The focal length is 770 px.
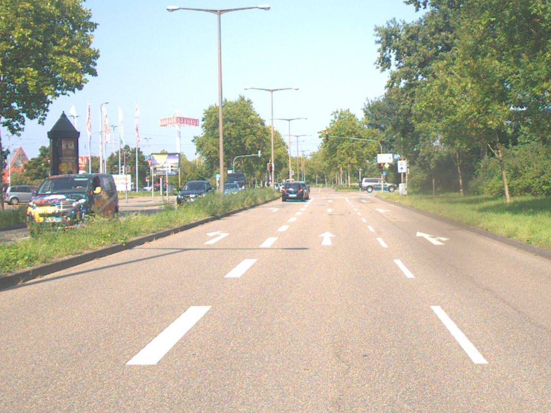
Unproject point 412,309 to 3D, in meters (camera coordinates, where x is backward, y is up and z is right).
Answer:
(-9.38, -1.20, 1.68)

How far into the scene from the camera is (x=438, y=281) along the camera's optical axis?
11.9 metres

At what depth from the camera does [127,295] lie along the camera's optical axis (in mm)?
10784

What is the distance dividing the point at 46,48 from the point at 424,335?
30.8 m

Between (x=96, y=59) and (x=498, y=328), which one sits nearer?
(x=498, y=328)

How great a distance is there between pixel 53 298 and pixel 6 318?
4.75 ft

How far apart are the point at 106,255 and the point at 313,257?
4.26 meters

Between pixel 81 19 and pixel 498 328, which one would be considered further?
pixel 81 19

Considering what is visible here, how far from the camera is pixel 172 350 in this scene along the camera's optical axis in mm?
7178

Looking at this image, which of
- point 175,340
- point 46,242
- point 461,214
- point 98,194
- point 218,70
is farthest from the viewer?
point 218,70

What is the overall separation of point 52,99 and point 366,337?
95.0 feet

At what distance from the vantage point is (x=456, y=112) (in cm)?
3592

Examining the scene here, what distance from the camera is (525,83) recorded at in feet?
70.6

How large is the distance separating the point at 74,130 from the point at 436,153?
28308 millimetres

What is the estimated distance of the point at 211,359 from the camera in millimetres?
6826

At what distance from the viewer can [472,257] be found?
50.3 feet

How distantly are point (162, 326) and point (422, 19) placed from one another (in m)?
54.1

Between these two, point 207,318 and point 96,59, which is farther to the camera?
point 96,59

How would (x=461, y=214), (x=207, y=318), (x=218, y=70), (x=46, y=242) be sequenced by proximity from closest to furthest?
(x=207, y=318)
(x=46, y=242)
(x=461, y=214)
(x=218, y=70)

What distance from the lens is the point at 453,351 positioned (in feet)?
22.7

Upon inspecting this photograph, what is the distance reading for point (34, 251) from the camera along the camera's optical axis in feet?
44.3

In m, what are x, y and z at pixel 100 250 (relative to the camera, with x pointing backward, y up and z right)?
(-15.97, -0.83, -3.48)

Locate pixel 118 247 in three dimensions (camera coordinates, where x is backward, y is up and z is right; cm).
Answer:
(-1706, -83, -335)
